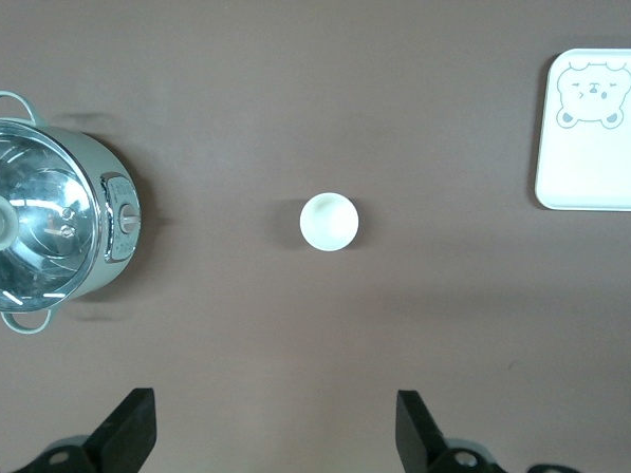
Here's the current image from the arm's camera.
1. Where does the white cup sit, left or right, with respect to the gripper?
Right
2. How much should the hand move up or down, in its own frame, to line up with the white cup? Answer in inches.
3.2 inches up
3. Is the white cup beyond where the jaws end up after a 40 inches advance along their pointing direction?
No
